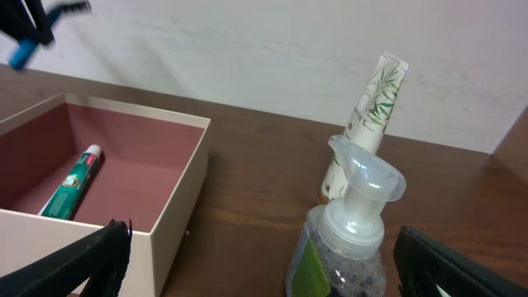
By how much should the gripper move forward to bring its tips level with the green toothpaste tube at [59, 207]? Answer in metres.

0.15 metres

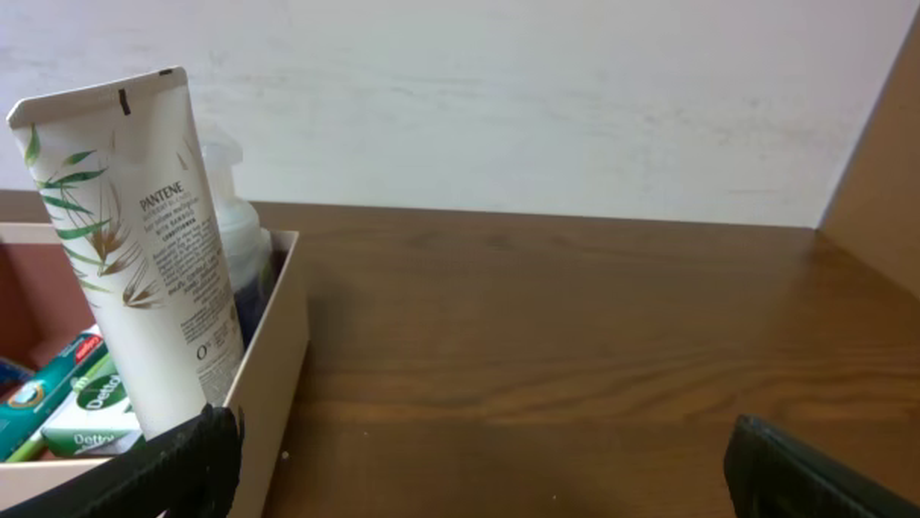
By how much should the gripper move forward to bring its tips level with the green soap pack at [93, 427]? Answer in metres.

0.13 metres

